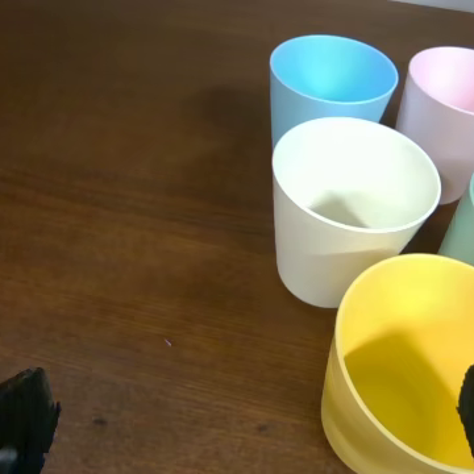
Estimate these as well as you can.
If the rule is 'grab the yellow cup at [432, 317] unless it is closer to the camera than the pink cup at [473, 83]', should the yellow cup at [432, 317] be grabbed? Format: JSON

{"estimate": "no"}

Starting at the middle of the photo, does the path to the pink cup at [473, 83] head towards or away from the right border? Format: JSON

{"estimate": "towards"}

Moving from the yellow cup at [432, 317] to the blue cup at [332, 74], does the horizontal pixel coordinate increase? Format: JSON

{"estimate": "no"}

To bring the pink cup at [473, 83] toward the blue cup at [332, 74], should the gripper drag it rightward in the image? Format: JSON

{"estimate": "no"}

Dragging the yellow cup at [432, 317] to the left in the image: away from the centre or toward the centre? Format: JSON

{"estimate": "toward the centre"}

